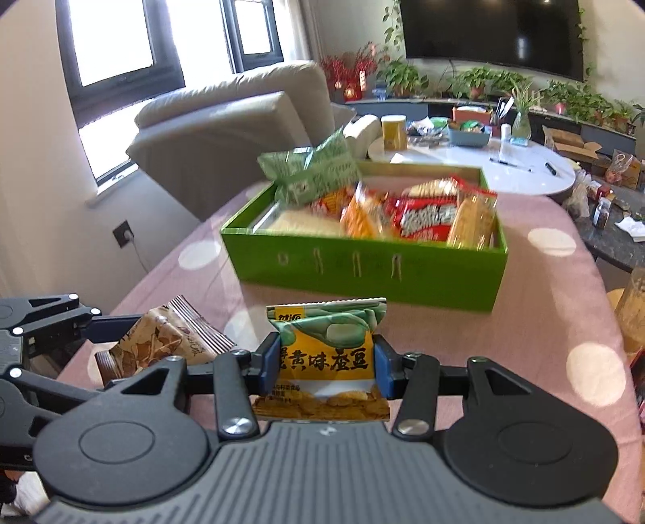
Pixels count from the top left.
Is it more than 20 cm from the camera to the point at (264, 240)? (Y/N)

Y

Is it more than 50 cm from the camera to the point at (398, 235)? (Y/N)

N

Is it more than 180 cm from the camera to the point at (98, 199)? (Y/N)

N

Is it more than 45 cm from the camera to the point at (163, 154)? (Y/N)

Y

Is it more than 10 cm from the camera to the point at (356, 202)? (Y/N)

Y

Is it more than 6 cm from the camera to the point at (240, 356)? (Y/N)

Y

